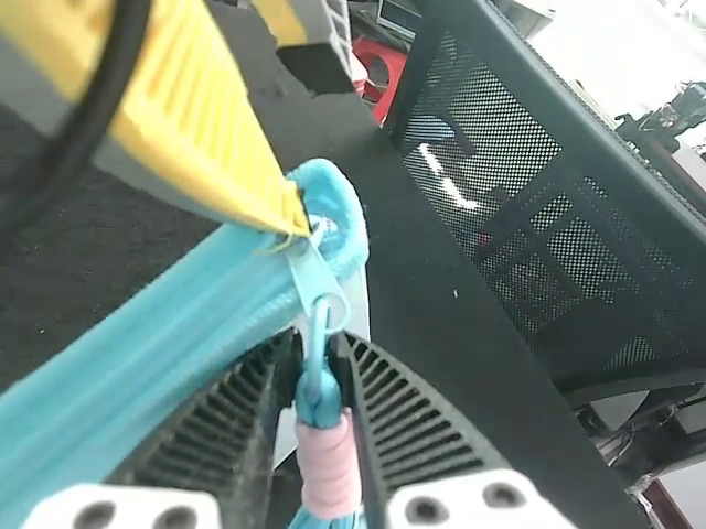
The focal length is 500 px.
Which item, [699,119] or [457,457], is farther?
[699,119]

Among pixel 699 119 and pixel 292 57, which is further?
pixel 699 119

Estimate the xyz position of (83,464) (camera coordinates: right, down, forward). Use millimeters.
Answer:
(-63, 49, 120)

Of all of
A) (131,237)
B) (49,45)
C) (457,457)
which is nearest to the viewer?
(49,45)

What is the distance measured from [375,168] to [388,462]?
47.2 cm

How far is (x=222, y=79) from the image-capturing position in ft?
0.268

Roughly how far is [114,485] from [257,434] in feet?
0.083

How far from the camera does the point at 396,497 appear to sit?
2.97 inches

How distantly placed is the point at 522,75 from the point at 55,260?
403mm

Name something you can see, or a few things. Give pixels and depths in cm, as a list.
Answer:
- pink tag (329, 468): 13.1 cm

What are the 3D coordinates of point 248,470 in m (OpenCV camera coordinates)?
(-0.017, 0.037, 0.086)

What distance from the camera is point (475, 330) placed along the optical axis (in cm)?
46.8

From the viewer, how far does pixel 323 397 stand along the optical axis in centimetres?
12.2

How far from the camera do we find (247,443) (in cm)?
9.1

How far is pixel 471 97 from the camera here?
1.700ft

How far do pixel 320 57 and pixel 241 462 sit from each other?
102 millimetres

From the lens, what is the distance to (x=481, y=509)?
2.80 inches

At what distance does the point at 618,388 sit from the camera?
51.8 centimetres
